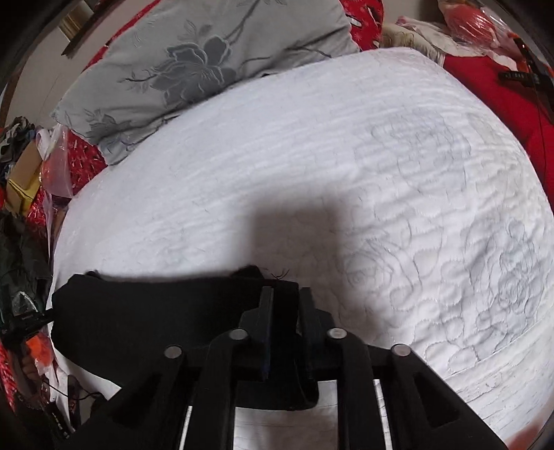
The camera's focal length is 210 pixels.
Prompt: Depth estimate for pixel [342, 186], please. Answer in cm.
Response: 15.8 centimeters or so.

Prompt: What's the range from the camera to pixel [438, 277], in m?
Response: I'd estimate 0.110 meters.

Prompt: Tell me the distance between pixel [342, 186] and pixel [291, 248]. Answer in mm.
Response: Close to 62 millimeters.

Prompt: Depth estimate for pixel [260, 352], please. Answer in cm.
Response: Estimated at 6.9 centimeters.

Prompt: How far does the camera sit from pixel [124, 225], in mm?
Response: 231 millimeters.

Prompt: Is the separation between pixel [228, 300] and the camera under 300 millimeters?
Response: yep

